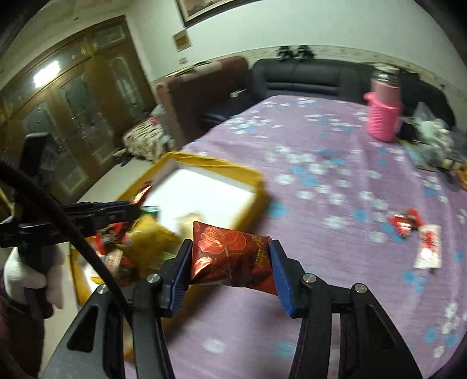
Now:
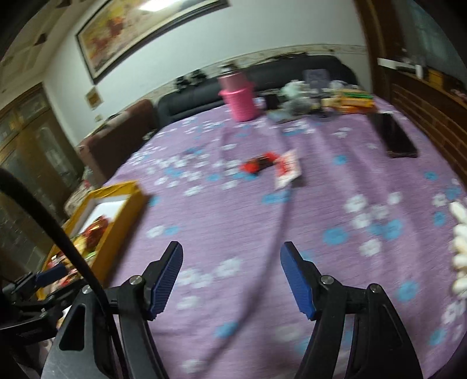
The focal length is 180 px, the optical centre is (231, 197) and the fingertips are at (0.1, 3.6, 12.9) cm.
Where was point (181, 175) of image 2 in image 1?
[317, 188]
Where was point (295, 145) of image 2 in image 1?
[433, 212]
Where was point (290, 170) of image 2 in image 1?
[433, 251]
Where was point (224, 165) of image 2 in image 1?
[372, 203]
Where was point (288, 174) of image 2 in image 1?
[430, 255]
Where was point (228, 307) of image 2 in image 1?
out of view
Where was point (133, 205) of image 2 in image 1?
[256, 209]
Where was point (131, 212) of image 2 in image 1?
[251, 219]
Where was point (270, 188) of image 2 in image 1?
[411, 262]
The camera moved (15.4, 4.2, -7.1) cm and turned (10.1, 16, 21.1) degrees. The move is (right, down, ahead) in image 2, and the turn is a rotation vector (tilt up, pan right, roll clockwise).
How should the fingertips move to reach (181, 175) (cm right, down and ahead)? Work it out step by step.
Same point in image 1: (317, 188)
Lens distortion: too large to triangulate
Depth by eye ~ 35.3 cm
Right of the camera ~ -10.2 cm
Down from the camera ~ -4.3 cm
Offset = (right, down, depth) - fingertips = (-10.2, -4.3, 35.3) - (0.1, 3.6, 12.9) = (-10.3, -7.9, 22.4) cm
Is that point where the fingertips would close? no
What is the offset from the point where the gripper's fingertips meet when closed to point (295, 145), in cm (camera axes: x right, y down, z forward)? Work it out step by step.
Same point in image 1: (433, 212)
Lens distortion: too large to triangulate
Depth by eye ~ 30.5 cm
Right of the camera ~ 11.6 cm
Down from the camera ~ -9.5 cm
Offset = (right, down, depth) - fingertips = (11.6, -9.5, 30.5) - (0.1, 3.6, 12.9) = (11.5, -13.1, 17.6) cm
Is that point where the fingertips would close? no
